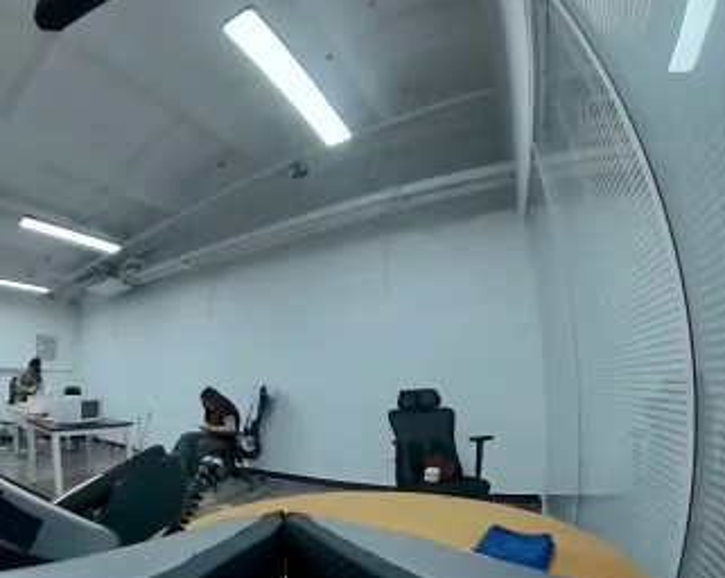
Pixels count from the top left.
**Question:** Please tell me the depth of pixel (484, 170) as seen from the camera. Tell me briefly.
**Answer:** Estimated at 2.79 m.

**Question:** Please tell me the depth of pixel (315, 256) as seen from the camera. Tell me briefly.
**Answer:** Estimated at 3.87 m.

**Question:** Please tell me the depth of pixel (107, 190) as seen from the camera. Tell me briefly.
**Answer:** Estimated at 3.52 m.

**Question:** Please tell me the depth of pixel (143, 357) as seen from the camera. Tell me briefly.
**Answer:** Estimated at 4.61 m.

